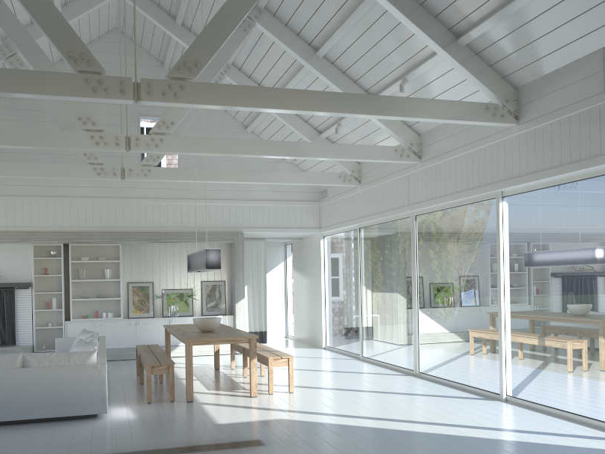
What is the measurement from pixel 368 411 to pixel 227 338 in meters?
2.00

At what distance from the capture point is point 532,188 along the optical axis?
706cm

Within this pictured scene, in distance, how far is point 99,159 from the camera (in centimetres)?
1044

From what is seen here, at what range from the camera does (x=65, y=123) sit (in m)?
10.3

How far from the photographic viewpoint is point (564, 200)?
6589 mm

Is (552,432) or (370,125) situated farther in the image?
(370,125)

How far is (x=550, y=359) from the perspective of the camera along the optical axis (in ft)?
22.0

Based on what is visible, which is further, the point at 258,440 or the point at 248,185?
the point at 248,185

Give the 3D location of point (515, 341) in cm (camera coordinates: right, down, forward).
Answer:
(240, 129, 730)

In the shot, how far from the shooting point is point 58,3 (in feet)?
33.1

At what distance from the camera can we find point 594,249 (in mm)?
6159

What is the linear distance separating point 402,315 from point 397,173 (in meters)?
2.18

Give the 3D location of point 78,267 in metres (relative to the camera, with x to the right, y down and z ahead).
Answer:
(-4.33, 0.80, 12.85)

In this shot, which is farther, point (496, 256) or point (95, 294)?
point (95, 294)

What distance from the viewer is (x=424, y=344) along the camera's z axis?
30.6 feet

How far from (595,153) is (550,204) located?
843 mm

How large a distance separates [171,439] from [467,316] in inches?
160

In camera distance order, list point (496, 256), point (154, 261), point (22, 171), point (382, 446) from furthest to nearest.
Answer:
point (154, 261) > point (22, 171) > point (496, 256) > point (382, 446)

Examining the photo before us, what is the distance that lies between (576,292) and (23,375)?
5.64m

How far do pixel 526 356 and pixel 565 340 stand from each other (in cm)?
69

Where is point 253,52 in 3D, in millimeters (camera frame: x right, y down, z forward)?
(-748, -2664, 10371)

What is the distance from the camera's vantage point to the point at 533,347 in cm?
699

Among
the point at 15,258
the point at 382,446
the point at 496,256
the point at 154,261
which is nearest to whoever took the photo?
the point at 382,446
